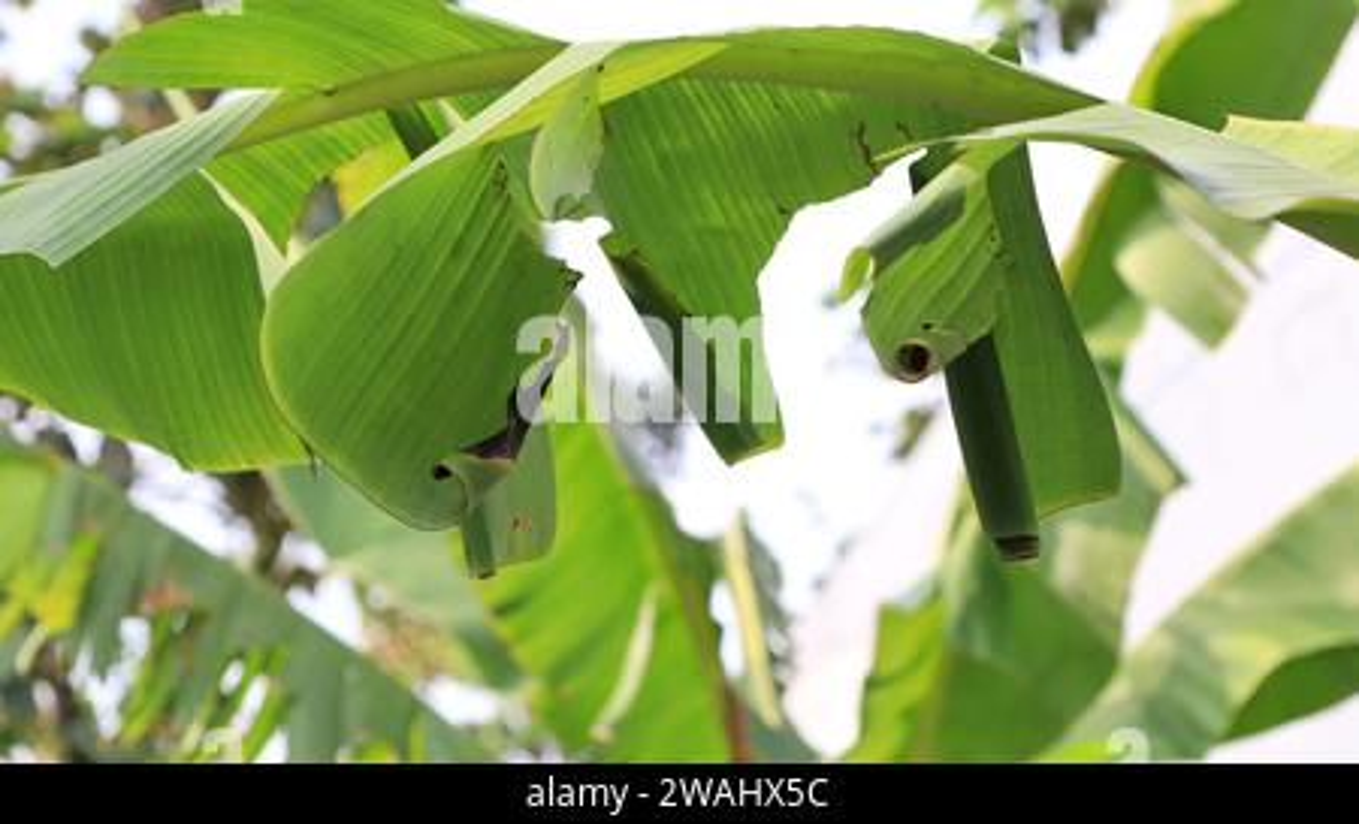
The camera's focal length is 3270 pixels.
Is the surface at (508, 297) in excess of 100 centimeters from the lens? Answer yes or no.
yes
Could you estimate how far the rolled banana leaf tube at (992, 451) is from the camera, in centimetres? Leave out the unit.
165
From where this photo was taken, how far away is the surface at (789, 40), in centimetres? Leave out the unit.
162
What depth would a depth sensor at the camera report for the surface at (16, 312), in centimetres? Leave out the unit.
188
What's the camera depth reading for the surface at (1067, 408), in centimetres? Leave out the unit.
179
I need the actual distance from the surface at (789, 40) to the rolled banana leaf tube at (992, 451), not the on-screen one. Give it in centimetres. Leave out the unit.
23
